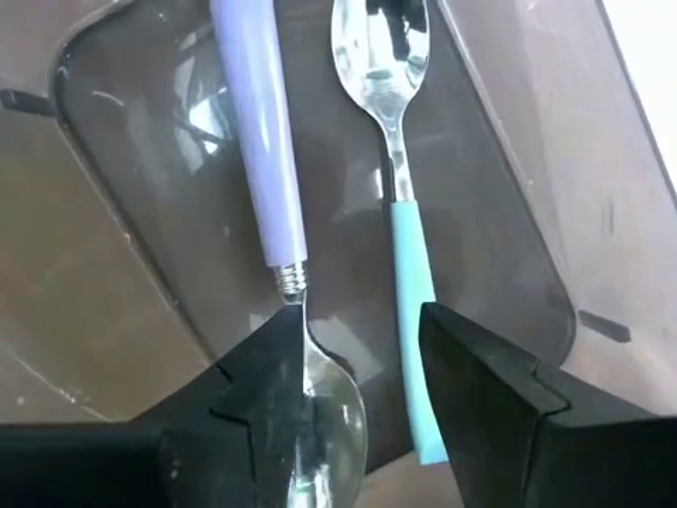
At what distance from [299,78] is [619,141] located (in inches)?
4.57

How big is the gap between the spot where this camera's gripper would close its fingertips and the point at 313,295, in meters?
0.05

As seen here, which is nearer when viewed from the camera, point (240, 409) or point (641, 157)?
point (240, 409)

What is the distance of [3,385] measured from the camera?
0.523 feet

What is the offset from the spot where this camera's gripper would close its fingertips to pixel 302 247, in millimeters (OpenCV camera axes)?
(-19, -20, 34)

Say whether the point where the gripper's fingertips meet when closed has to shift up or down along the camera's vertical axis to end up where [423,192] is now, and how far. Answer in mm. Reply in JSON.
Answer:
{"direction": "up", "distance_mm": 40}

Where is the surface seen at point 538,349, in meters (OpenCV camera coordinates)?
(0.075, 0.036, 0.174)

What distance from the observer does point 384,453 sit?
16.6 centimetres

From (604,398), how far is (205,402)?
5.4 cm

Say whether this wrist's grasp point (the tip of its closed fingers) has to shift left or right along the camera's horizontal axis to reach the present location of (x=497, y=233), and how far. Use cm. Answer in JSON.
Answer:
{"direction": "right", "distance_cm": 4.9}

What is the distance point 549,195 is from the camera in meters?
0.17

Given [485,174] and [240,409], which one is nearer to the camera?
[240,409]

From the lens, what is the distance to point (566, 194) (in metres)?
0.17

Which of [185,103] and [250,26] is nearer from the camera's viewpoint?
[250,26]

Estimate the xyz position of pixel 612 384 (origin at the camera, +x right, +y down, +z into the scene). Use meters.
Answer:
(0.109, 0.052, 0.183)

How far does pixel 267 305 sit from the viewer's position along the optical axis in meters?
0.16

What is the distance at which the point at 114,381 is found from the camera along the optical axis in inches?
6.31

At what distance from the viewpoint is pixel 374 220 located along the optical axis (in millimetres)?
154

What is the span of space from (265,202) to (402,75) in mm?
59

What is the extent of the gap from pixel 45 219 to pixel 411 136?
12.6 centimetres

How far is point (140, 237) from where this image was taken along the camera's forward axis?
15.3cm

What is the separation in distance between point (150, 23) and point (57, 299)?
0.318 feet

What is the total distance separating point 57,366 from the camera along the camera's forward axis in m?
0.16

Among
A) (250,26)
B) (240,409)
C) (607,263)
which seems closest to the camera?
(240,409)

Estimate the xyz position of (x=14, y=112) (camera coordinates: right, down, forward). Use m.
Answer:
(-0.106, -0.046, 0.146)

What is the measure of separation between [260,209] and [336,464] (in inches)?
3.58

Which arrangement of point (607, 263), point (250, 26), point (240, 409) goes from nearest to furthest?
point (240, 409), point (250, 26), point (607, 263)
